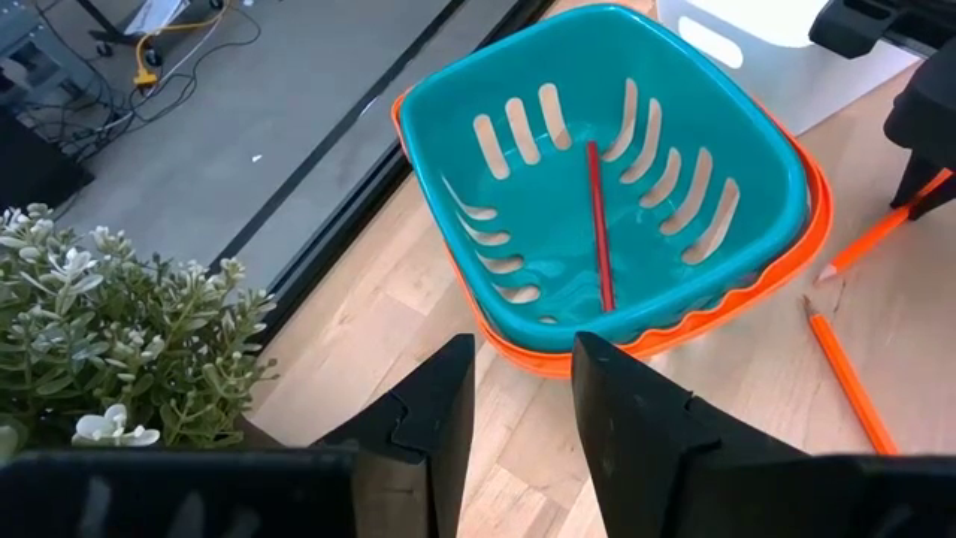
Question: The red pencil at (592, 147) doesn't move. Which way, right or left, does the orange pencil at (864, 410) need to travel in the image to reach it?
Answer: left

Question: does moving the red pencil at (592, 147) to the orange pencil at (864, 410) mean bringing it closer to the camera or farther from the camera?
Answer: closer

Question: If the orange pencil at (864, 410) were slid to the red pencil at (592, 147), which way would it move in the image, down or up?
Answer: up

